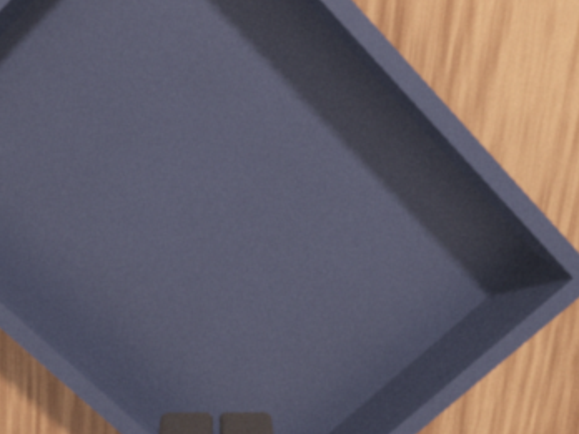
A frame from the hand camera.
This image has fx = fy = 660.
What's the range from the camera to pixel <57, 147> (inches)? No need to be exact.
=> 10 inches
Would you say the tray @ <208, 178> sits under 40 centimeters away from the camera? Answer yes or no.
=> yes
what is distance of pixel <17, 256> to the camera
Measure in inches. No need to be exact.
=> 10 inches
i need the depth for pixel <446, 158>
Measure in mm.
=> 279 millimeters
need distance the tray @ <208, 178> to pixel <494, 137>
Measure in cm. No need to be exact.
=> 12 centimeters
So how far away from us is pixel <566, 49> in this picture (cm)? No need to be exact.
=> 28 centimeters
